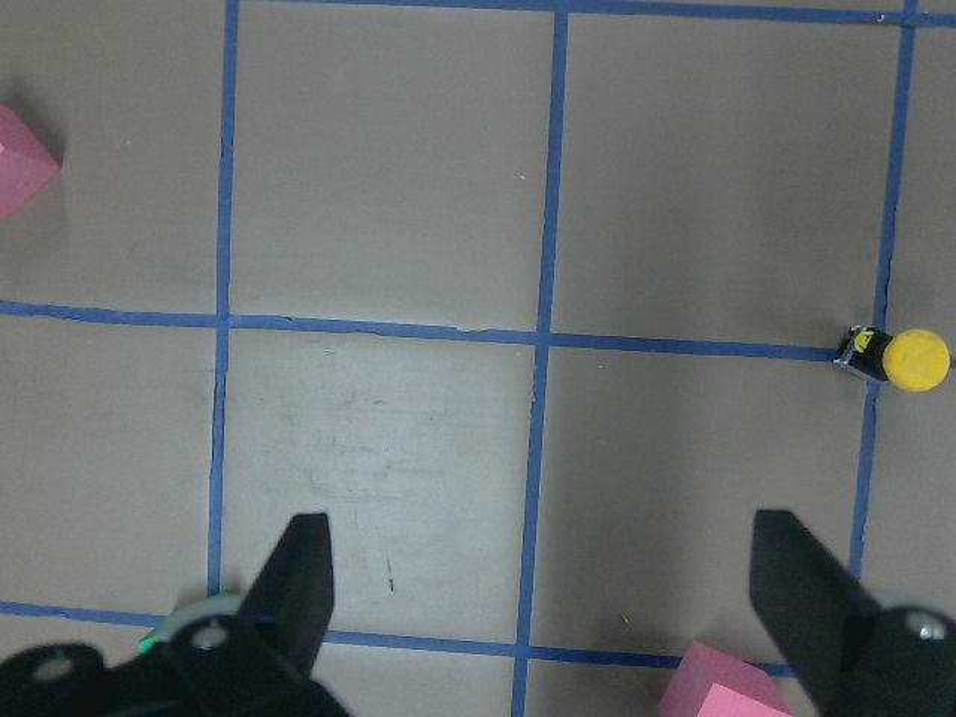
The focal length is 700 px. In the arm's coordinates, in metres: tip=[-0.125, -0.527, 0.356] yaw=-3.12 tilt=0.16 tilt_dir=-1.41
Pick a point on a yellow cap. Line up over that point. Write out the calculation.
Yellow cap: at (917, 354)
Going straight down, the gripper lands at: (527, 387)
Offset right in the image ≈ 0.236 m
Offset up in the image ≈ 0.026 m
Image right, in the arm's axes = (cos(yaw), sin(yaw)) = (cos(-3.12), sin(-3.12)) = (-1.000, -0.022)
Image up, in the arm's axes = (-sin(yaw), cos(yaw)) = (0.022, -1.000)
Move = offset right × image right + offset up × image up = 0.236 × (-1.000, -0.022) + 0.026 × (0.022, -1.000) = (-0.235, -0.031) m
New position = tip + move = (-0.125, -0.527) + (-0.235, -0.031) = (-0.360, -0.558) m
Length of the move = √((-0.235)² + (-0.031)²) = 0.237 m
Lined up before the move (within 0.02 m)? 0.237 ≥ 0.02, so no
